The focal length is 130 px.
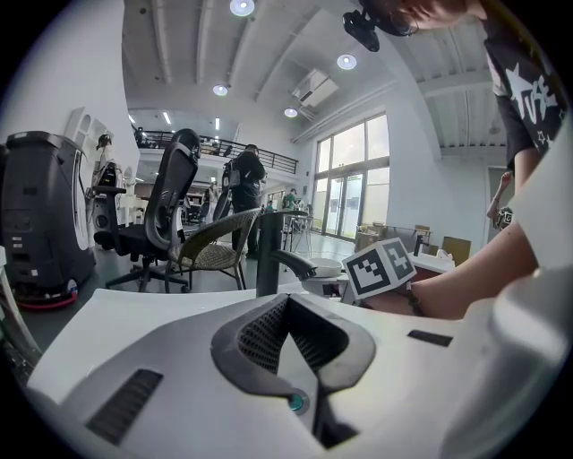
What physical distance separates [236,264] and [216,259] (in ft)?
0.375

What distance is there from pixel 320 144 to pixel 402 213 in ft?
15.949

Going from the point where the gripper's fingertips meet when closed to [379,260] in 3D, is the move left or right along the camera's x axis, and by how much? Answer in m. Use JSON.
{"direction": "right", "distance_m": 0.117}

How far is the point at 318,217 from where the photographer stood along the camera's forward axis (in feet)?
18.725

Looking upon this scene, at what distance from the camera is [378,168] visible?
3456mm

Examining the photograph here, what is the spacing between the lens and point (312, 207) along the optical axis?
19.047 ft

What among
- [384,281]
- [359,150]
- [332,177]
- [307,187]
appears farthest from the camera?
[307,187]

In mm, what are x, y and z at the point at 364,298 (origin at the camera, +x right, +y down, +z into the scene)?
(113, 99, 167)

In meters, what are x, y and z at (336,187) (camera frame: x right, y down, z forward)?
(1.943, -1.627, 4.986)

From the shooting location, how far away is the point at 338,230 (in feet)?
15.802

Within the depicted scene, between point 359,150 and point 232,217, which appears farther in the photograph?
point 359,150

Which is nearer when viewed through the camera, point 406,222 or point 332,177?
point 406,222

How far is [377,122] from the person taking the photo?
3283 mm

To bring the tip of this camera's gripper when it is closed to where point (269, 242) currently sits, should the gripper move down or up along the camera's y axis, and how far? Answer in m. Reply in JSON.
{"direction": "up", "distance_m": 0.033}

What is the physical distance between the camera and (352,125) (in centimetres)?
411.3

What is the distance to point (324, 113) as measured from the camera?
4431 mm

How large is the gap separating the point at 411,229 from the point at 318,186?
4.182m

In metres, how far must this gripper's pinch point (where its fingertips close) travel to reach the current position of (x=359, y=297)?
0.122

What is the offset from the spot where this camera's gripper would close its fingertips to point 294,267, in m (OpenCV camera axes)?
(0.002, -0.004, 0.061)

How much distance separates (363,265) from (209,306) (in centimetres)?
26.6

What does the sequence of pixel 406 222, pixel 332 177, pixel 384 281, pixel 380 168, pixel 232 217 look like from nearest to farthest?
pixel 384 281 → pixel 232 217 → pixel 406 222 → pixel 380 168 → pixel 332 177

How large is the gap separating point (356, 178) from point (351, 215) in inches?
51.18

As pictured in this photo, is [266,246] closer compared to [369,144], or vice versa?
[266,246]

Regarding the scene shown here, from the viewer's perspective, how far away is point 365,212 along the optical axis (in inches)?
154.10

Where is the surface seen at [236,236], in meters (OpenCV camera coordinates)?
(-0.701, 0.095, 1.858)

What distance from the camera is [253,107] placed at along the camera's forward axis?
481.6cm

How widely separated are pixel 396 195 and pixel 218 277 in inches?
155.16
